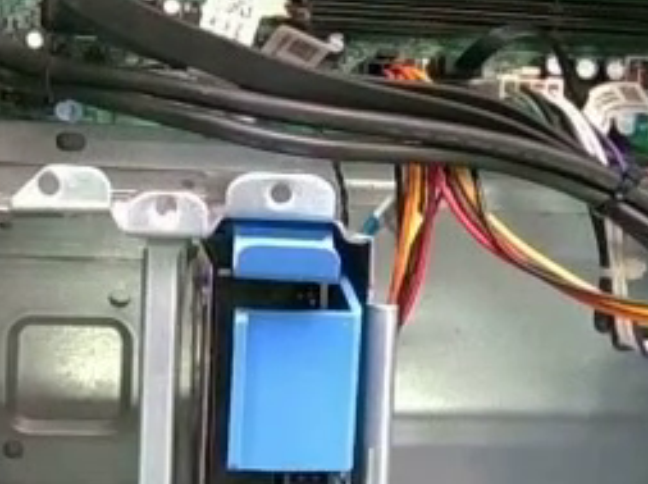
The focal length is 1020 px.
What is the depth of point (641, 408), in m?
0.337
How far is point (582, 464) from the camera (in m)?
0.335
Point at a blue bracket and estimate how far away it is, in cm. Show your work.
Location: (295, 357)
Endpoints: (294, 473), (298, 227)
Apparent span = √((298 − 294)² + (473 − 227)²) = 246 px
Real span ≈ 4.0 cm
Depth = focal length × real span ÷ apparent span = 1020 × 4.0 ÷ 246 = 16.6 cm
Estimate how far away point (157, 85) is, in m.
0.231
